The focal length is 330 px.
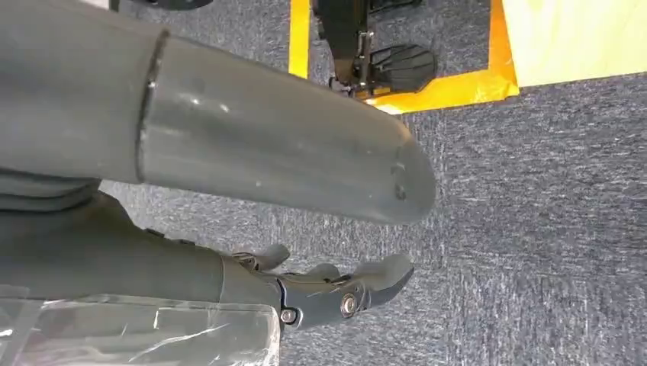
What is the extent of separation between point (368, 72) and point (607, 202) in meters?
0.458

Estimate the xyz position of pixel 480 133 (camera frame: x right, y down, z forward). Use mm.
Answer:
(284, -94, 597)

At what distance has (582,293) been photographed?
0.512 metres

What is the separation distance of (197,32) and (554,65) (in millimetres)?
1002

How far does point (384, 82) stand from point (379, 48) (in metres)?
0.099

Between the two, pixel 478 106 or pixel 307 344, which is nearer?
pixel 478 106

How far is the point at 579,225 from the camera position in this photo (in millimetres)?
517

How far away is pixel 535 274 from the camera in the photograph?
54.5 cm

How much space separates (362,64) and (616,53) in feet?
1.222

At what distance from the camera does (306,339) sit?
0.776m

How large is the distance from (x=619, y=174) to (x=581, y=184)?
0.049 meters

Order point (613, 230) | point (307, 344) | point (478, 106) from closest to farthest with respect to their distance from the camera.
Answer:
point (613, 230)
point (478, 106)
point (307, 344)

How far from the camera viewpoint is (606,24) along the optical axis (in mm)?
372

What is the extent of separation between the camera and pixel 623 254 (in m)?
0.490

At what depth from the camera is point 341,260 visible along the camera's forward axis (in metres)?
0.739

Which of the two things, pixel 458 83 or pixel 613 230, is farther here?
pixel 458 83

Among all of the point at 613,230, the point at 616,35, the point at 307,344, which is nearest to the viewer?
the point at 616,35

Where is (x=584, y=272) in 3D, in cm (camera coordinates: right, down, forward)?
(40.8, 13.7, 51.1)

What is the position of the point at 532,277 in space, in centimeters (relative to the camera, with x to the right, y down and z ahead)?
(34.8, 15.4, 54.7)

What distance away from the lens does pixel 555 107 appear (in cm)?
53.7

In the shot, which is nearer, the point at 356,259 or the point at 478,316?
the point at 478,316

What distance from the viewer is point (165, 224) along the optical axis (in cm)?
108.0

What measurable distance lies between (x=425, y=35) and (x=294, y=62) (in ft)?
1.115
